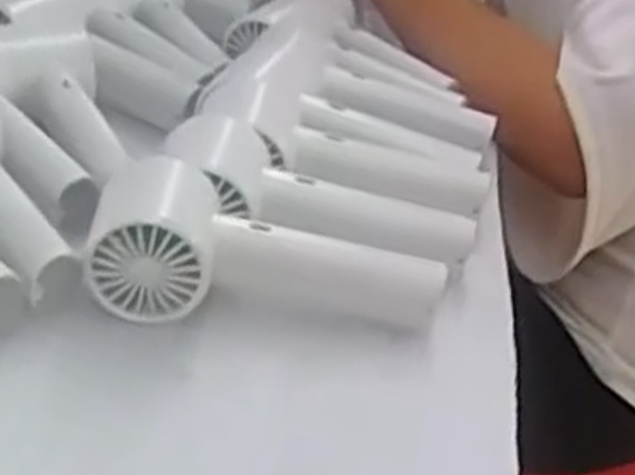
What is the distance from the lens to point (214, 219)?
480 mm

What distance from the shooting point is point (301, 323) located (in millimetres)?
497

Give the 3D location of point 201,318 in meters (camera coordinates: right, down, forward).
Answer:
(-0.051, 0.035, 0.479)

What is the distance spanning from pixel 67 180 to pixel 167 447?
0.462ft

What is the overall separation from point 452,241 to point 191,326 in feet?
0.465

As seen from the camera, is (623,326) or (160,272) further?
(623,326)

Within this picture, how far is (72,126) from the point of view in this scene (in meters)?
0.563

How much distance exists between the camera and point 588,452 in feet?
2.888

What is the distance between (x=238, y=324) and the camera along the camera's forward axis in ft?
1.586

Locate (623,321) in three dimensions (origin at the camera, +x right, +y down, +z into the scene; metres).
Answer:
(0.230, 0.064, 0.846)

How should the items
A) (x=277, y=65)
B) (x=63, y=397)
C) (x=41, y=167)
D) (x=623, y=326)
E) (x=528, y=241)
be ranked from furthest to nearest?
(x=623, y=326) → (x=528, y=241) → (x=277, y=65) → (x=41, y=167) → (x=63, y=397)

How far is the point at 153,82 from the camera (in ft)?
2.100

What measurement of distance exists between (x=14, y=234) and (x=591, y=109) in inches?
14.37

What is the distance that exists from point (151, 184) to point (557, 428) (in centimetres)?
48.1

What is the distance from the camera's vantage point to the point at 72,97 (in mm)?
575

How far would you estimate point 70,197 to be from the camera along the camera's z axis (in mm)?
519

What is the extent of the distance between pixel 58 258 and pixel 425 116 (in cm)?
25.8

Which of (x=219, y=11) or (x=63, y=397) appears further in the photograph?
(x=219, y=11)

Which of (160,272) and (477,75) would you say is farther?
(477,75)

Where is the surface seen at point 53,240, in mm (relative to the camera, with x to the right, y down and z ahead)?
(-113, 1, 466)

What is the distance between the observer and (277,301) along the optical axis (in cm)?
49.5

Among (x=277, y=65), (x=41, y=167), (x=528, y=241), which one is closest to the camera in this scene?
(x=41, y=167)

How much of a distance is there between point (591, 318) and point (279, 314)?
0.412 m
